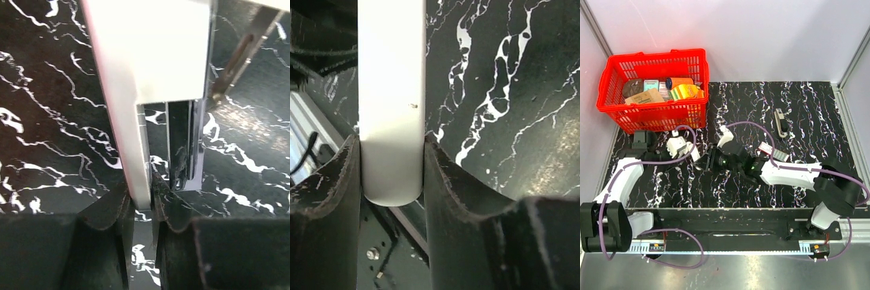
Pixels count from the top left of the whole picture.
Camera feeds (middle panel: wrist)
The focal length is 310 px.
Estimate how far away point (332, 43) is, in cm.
19.3
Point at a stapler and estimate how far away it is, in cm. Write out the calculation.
Location: (390, 63)
Opposite edges: (358, 68), (425, 68)
Size in the image = 425 - 358 = 67 px
Physical size ≈ 2.7 cm
Depth = focal length × physical size / size in the image = 310 × 2.7 / 67 = 12.5 cm
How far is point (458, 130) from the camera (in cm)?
30.2
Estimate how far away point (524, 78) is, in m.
0.26
